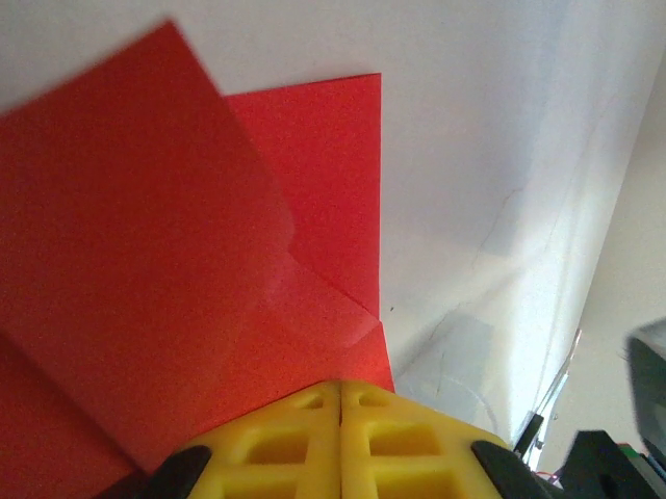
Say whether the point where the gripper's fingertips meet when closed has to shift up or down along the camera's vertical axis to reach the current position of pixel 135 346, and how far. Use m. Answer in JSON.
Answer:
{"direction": "up", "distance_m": 0.022}

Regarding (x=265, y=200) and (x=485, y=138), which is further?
(x=485, y=138)

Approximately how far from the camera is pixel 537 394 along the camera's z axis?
1.373ft

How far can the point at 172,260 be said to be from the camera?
5.3 cm

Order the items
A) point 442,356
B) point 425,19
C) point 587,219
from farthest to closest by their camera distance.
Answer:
point 587,219
point 442,356
point 425,19

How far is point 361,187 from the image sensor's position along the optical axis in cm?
8.1

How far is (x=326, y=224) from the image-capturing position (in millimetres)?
75

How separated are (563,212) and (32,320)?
10.71 inches

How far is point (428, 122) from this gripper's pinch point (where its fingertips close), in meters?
0.068

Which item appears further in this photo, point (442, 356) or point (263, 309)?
point (442, 356)

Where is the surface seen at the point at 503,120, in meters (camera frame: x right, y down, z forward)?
(0.055, -0.042, 0.131)

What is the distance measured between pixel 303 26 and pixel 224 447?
65mm

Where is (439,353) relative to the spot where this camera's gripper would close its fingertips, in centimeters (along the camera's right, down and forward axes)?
(3.7, 0.3, 5.5)

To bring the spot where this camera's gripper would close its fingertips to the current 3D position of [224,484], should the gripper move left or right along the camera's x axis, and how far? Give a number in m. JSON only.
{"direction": "left", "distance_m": 0.017}

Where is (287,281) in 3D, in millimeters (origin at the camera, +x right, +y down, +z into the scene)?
(-8, 6, 71)

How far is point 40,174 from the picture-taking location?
0.131ft

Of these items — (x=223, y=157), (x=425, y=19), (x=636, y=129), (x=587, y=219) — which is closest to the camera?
(x=223, y=157)

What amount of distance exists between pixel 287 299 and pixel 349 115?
0.034 metres

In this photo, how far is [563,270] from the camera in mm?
316

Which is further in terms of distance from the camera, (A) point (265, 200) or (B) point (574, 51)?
(B) point (574, 51)

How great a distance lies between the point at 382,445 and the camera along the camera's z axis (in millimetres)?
72

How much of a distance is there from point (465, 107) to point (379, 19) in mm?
45

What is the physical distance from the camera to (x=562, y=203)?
0.240 m

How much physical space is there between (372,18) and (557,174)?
176mm

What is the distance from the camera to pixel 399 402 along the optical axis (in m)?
0.078

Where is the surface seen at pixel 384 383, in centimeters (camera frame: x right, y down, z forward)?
(1.4, 3.7, 11.3)

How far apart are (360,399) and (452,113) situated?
2.85 inches
